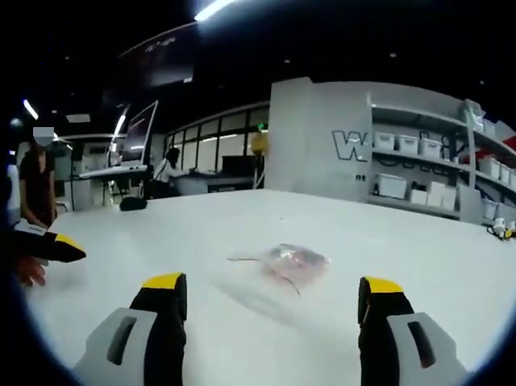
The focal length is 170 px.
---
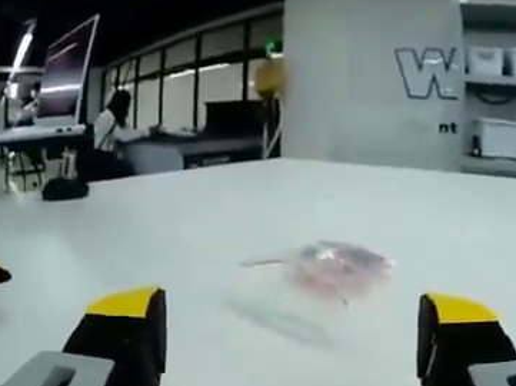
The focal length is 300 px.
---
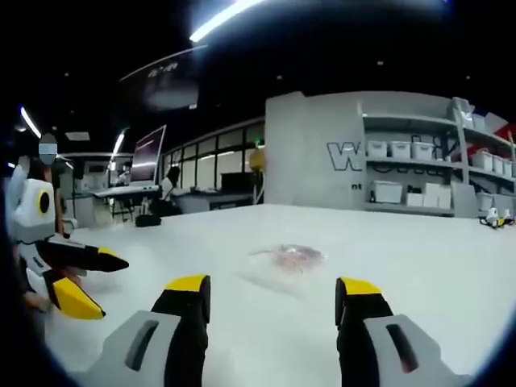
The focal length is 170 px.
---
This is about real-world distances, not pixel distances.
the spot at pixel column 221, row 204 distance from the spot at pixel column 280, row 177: 1132 millimetres
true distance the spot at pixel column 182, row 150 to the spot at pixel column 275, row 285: 5795 millimetres
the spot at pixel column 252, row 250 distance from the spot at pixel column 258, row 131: 3960 millimetres
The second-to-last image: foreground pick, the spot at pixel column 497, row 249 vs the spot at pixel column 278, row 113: The spot at pixel column 497, row 249
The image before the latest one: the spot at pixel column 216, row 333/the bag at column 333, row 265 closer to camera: The spot at pixel column 216, row 333
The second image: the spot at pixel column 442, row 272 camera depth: 244 millimetres
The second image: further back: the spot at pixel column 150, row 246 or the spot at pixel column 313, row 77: The spot at pixel column 313, row 77
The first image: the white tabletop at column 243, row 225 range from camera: 387 millimetres
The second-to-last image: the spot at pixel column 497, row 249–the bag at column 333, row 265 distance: 216 millimetres
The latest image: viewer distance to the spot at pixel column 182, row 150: 4933 millimetres
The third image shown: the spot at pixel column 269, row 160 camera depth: 3034 millimetres
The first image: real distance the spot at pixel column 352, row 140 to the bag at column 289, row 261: 2652 millimetres
